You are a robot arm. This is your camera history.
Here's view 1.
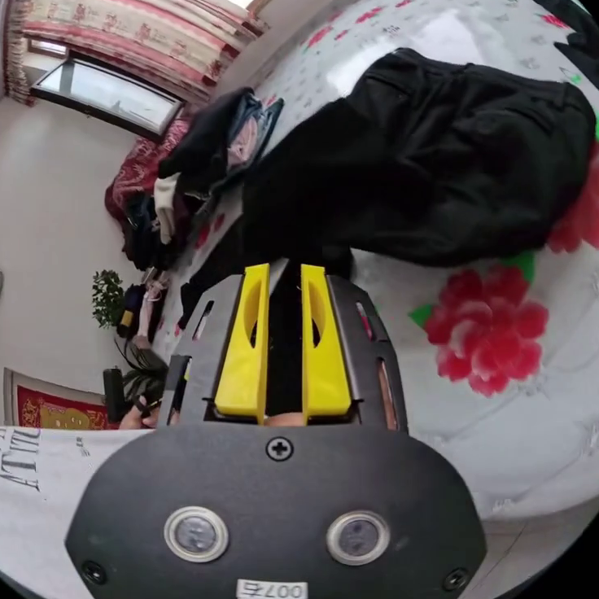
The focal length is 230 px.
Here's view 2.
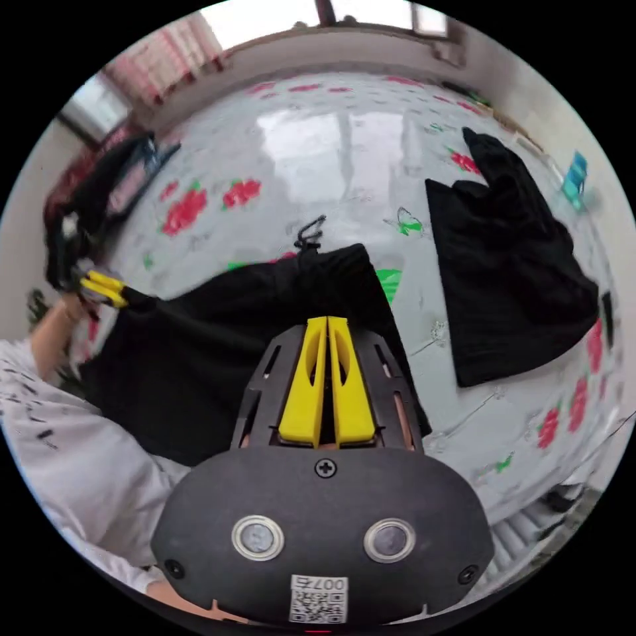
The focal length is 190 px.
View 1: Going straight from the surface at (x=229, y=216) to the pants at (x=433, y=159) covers 68.2 cm.
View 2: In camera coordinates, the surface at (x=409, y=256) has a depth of 22.2 cm.
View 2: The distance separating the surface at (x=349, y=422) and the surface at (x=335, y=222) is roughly 26.1 cm.
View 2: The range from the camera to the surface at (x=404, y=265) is 22.1 cm.
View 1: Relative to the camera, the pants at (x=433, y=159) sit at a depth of 23.5 cm.
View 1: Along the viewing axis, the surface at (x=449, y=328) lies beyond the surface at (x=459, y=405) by 3.2 cm.
